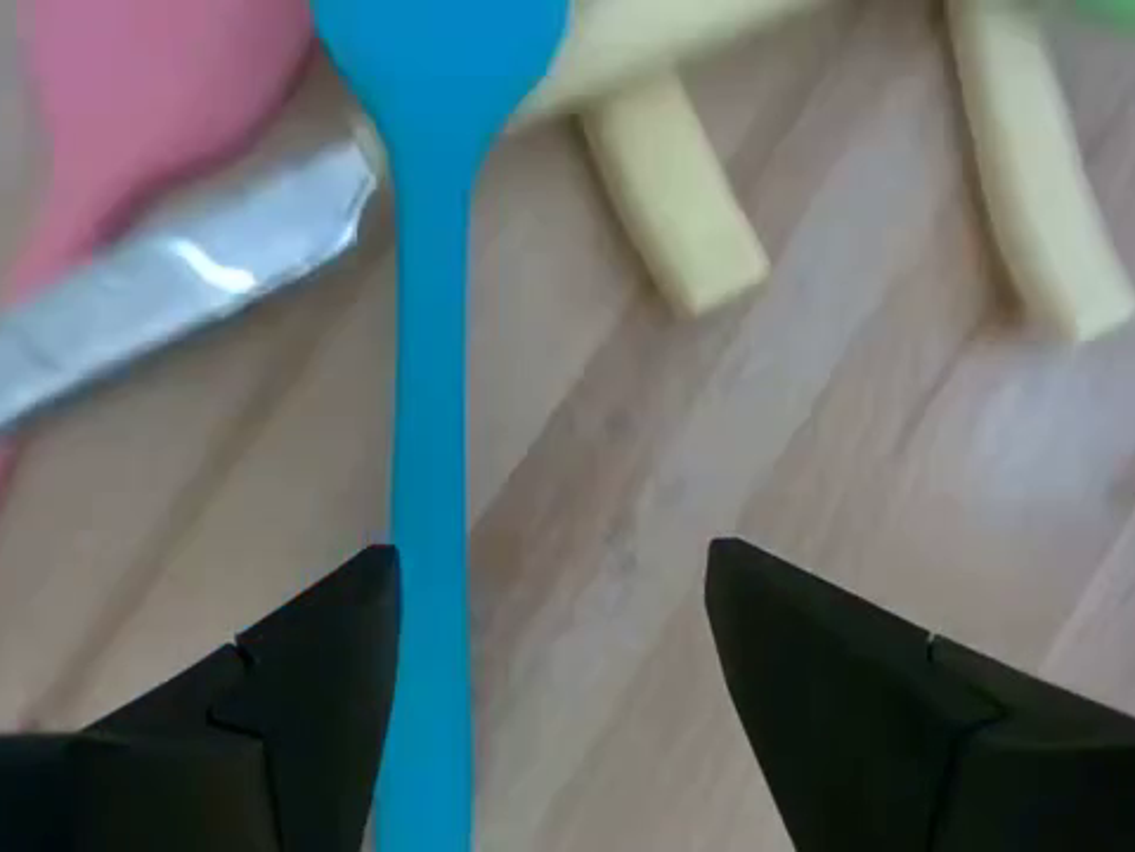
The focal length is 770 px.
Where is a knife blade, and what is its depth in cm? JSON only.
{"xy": [263, 233], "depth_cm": 11.4}
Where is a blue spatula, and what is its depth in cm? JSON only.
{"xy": [440, 60], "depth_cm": 10.2}
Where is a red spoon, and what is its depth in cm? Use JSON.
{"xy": [164, 74], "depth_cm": 11.5}
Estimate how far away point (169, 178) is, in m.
0.117
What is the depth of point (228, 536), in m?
0.127
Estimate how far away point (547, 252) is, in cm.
13.8
